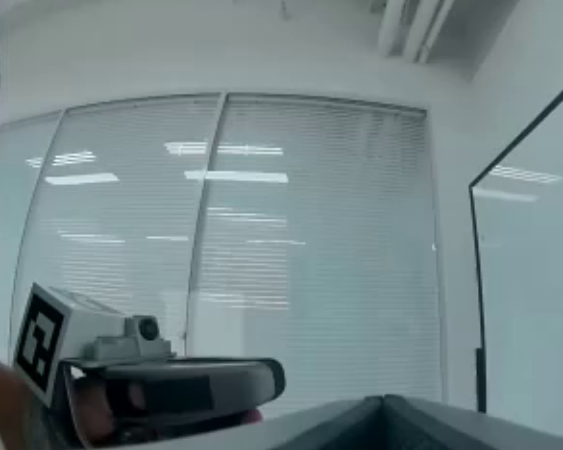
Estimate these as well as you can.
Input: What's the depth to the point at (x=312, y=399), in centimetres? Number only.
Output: 109.6
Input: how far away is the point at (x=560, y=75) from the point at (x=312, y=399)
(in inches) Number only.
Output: 63.6
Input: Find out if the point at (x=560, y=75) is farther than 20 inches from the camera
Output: yes
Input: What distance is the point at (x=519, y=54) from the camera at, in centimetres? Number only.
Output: 92.4
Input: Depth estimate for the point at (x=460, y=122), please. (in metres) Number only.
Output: 1.377
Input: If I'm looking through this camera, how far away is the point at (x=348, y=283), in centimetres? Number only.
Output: 121.7
